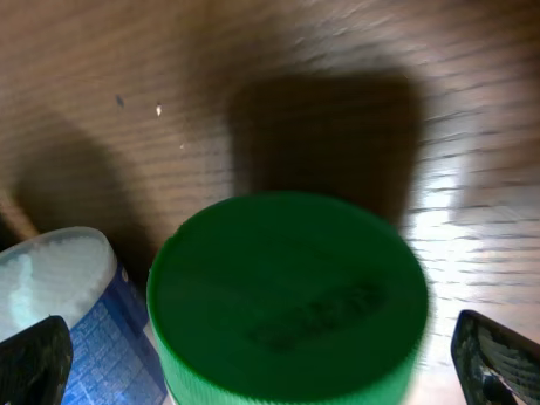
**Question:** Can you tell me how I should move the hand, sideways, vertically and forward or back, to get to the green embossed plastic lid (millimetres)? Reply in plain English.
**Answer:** Should be 8 millimetres right, 21 millimetres up and 3 millimetres back.

